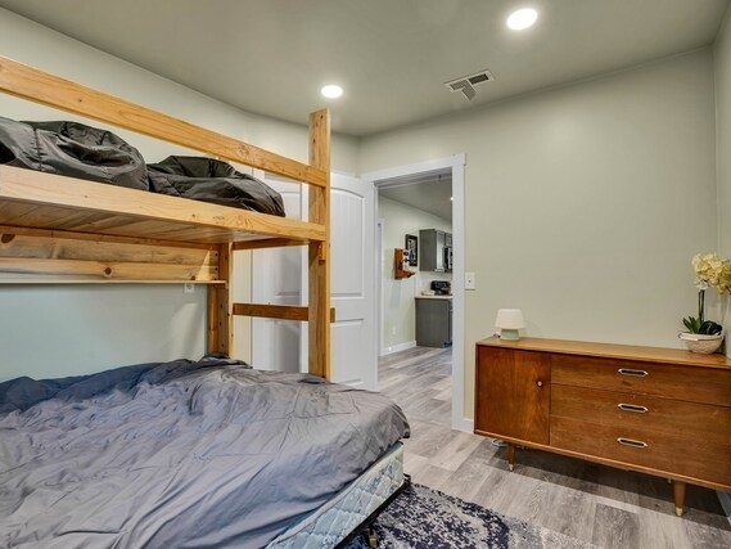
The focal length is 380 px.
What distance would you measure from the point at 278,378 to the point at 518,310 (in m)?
1.69

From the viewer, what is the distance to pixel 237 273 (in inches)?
113

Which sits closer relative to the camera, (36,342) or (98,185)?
(98,185)

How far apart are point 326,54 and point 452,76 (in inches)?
34.2

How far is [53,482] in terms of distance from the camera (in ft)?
3.33

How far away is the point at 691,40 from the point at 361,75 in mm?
1891

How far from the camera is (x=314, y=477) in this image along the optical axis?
3.93 feet

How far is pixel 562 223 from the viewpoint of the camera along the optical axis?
270cm

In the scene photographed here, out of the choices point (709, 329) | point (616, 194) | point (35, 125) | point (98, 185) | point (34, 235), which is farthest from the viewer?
point (616, 194)

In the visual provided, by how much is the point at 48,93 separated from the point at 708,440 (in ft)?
9.85

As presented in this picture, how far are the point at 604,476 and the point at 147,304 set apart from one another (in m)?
3.03

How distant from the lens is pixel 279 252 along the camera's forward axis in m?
3.11

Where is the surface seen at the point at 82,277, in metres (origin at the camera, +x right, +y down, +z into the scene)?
(-1.55, 0.01, 1.98)

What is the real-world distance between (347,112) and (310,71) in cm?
68

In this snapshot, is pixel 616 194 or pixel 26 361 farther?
pixel 616 194

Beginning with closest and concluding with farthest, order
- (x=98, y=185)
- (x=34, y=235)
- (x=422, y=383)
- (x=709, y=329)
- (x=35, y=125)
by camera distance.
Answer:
1. (x=98, y=185)
2. (x=35, y=125)
3. (x=34, y=235)
4. (x=709, y=329)
5. (x=422, y=383)

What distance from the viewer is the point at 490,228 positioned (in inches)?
117

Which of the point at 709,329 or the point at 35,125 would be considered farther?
the point at 709,329

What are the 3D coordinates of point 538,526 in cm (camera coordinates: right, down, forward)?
(83, 121, 184)

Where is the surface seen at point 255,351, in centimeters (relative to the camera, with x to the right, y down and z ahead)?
(-88, 61, 293)

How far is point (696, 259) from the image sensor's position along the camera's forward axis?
6.83ft

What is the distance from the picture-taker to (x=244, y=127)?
299 centimetres

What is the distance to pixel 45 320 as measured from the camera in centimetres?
189
